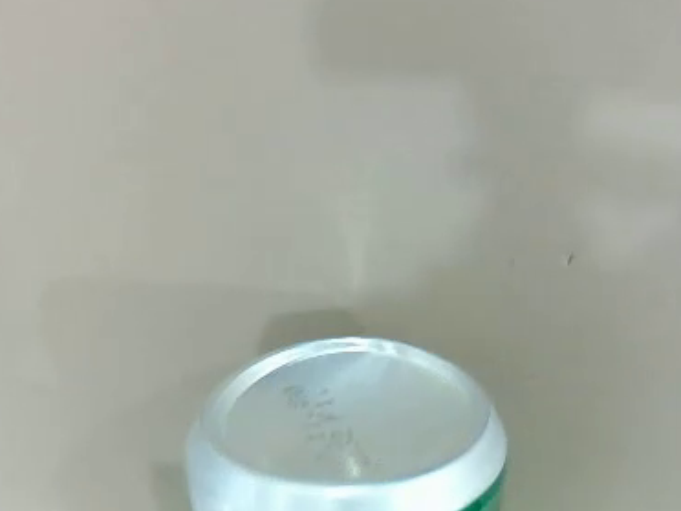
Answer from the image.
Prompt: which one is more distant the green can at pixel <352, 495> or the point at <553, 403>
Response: the point at <553, 403>

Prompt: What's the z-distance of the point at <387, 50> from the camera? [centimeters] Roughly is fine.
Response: 12 cm

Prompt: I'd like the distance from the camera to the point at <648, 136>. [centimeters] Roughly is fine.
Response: 12 cm

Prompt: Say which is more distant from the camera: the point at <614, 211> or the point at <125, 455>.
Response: the point at <125, 455>

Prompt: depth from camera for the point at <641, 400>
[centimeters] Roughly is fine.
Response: 13 cm

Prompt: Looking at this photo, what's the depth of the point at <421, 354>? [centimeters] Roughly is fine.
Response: 11 cm

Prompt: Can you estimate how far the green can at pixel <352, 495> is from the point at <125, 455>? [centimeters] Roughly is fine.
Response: 9 cm

